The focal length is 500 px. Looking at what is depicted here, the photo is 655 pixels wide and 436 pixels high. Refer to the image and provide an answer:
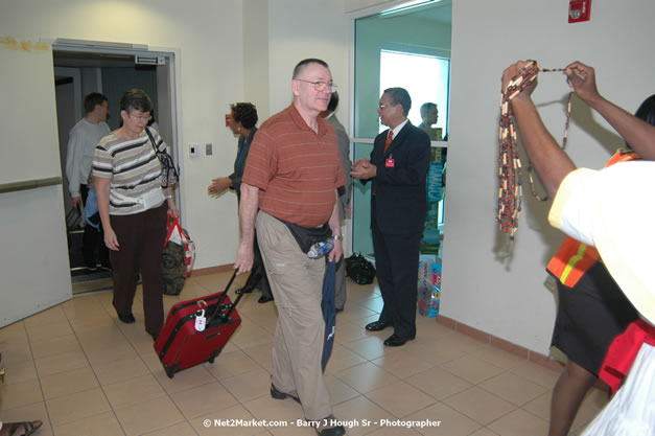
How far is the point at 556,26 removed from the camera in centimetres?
285

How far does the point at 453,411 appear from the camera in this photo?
102 inches

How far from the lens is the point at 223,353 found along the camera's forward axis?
328cm

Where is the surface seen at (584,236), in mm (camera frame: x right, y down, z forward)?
(429, 31, 843)

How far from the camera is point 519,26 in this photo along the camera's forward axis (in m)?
3.03

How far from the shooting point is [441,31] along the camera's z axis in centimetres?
430

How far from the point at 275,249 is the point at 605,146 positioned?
183cm

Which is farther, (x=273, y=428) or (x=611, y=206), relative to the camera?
(x=273, y=428)

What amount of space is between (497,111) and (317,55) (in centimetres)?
218

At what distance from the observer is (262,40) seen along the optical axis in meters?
4.62

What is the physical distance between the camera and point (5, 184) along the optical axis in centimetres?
361

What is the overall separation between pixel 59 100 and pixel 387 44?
495 cm

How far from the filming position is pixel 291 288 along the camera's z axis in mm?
2301

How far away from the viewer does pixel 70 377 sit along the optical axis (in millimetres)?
2930

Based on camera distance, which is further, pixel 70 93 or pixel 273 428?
pixel 70 93

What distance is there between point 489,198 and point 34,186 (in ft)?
10.9

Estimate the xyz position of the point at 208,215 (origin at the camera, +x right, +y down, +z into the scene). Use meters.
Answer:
(-1.19, -0.02, 5.03)

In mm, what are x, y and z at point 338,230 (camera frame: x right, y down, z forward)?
(61, 67, 2695)

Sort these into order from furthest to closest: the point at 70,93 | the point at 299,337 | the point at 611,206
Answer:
the point at 70,93
the point at 299,337
the point at 611,206

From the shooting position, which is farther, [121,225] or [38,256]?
[38,256]

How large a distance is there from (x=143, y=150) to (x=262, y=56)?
1836 mm

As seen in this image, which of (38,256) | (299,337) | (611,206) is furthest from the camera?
(38,256)

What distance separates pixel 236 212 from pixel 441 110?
2.27 metres
